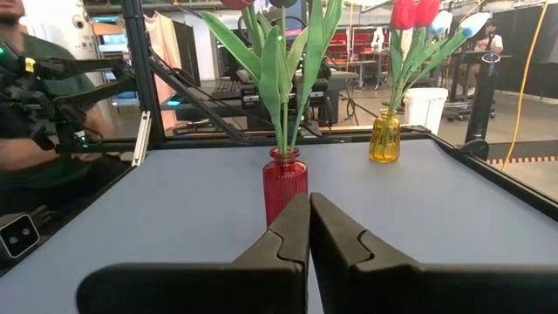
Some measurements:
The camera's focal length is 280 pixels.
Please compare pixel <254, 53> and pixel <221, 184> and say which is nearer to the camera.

pixel <254, 53>

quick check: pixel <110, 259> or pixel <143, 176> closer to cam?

pixel <110, 259>

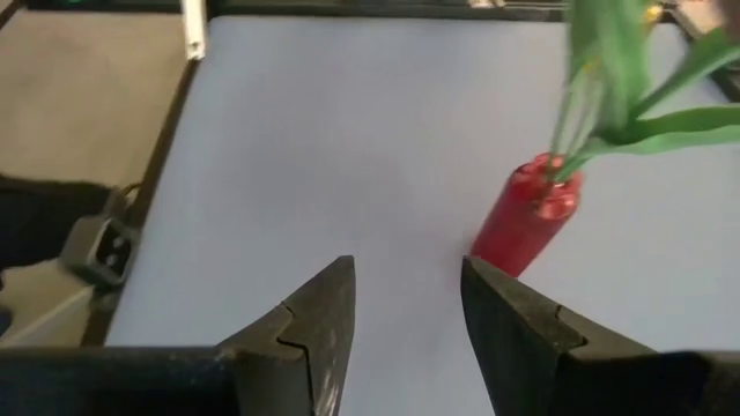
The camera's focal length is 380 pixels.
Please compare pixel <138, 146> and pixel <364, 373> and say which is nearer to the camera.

pixel <364, 373>

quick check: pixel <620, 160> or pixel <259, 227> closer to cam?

pixel <259, 227>

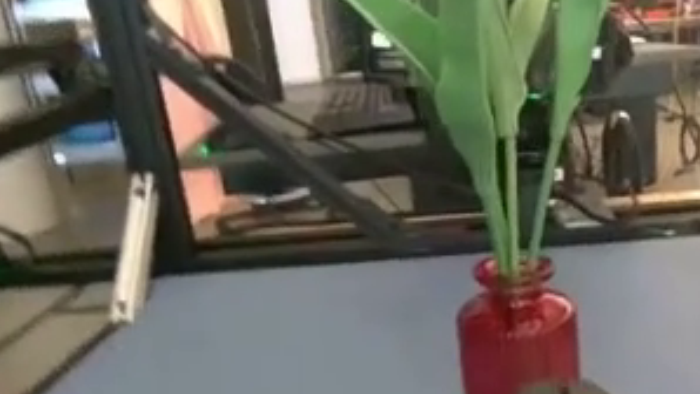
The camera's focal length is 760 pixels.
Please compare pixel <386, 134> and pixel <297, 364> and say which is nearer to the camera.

pixel <297, 364>

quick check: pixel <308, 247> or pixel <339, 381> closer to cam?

pixel <339, 381>

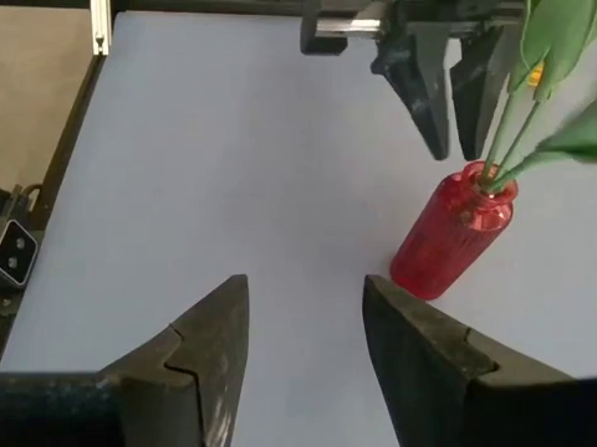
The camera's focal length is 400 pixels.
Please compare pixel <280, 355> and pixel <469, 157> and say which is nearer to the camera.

pixel <469, 157>

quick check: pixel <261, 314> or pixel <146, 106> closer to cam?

pixel <261, 314>

